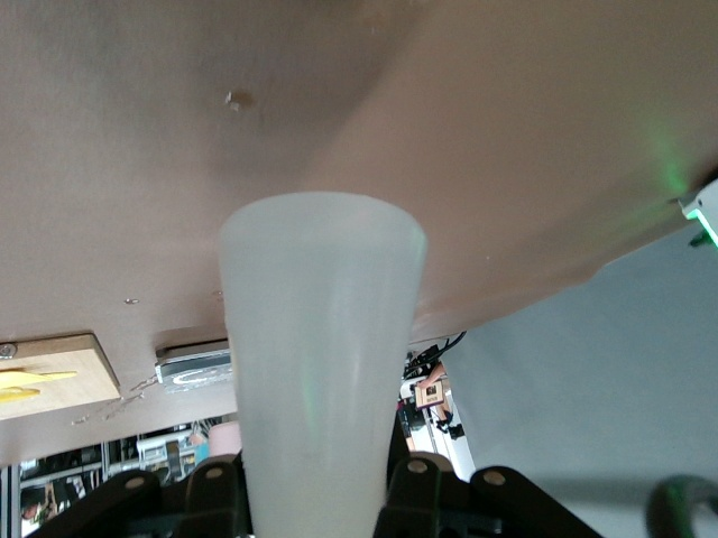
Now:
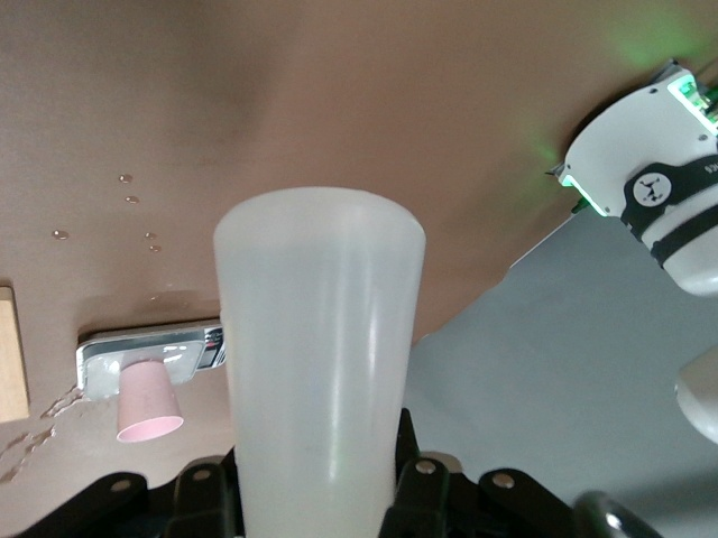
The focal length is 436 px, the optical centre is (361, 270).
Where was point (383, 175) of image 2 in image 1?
[469, 226]
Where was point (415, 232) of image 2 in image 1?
moved
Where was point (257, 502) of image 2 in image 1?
moved
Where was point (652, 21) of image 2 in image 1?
out of view
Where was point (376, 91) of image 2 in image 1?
[473, 168]
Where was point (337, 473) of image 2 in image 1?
moved
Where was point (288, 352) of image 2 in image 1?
moved
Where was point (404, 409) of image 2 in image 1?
on the gripper
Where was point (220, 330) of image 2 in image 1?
hidden
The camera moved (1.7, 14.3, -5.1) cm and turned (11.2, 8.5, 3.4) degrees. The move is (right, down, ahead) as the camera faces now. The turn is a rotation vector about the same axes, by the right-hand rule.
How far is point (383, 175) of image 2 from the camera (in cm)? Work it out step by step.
Match in image 1: (469, 226)
Lens distortion: small
With the camera's turn undone = (469, 226) rotated by (-11.2, -8.5, -3.4) degrees = (402, 307)
Disparity in y = 307 - 175 = 132 px
Pixels from centre = 307 - 270 = 37 px
Depth = (focal length · move down - pixels from centre · move ahead) / disparity = (436 · 14.3 - 37 · (-5.1)) / 132 = (6234.8 - (-188.7)) / 132 = 6423.5 / 132 = 48.7 cm
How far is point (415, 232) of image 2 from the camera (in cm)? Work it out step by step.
Match in image 1: it moved, so can't triangulate
Depth ≈ 12.3 cm
